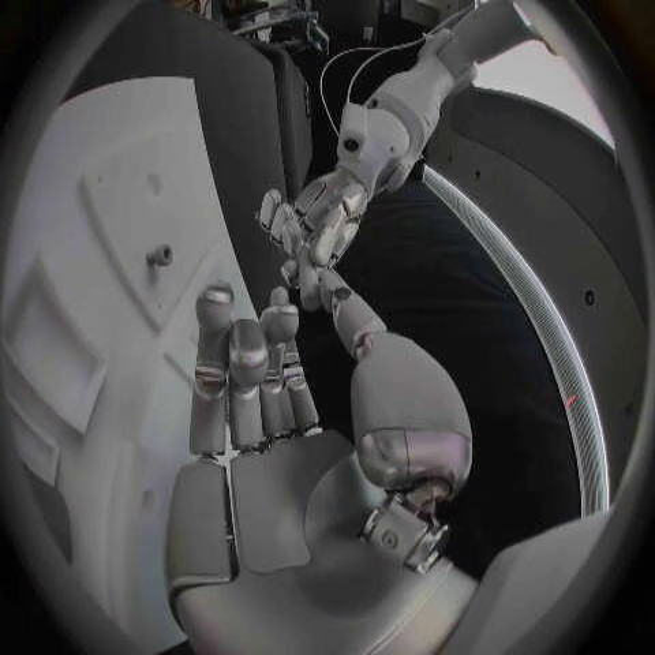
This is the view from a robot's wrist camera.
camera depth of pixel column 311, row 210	211 millimetres.
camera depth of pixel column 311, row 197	214 millimetres.
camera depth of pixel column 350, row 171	215 millimetres.
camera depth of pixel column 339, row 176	217 millimetres.
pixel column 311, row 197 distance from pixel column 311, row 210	18 millimetres.
